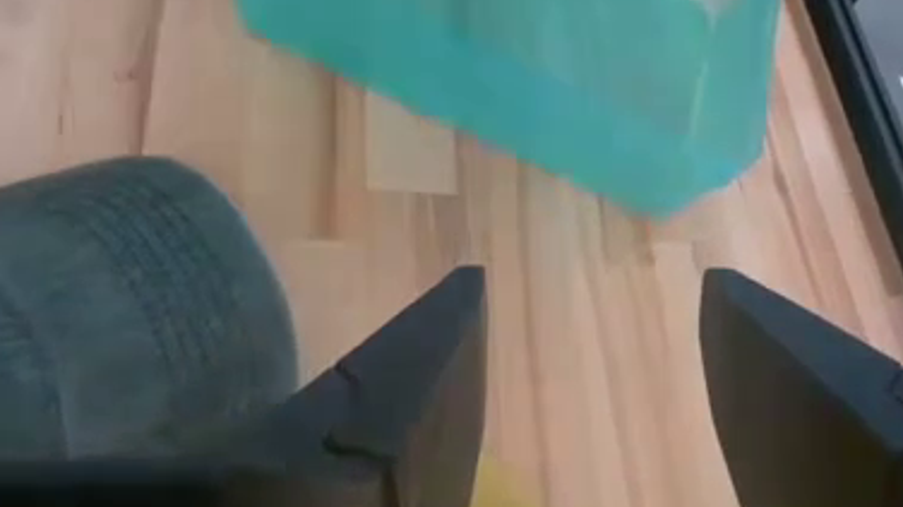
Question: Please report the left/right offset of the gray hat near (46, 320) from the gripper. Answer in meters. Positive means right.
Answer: -0.16

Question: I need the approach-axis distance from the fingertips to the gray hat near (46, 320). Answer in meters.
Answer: 0.11

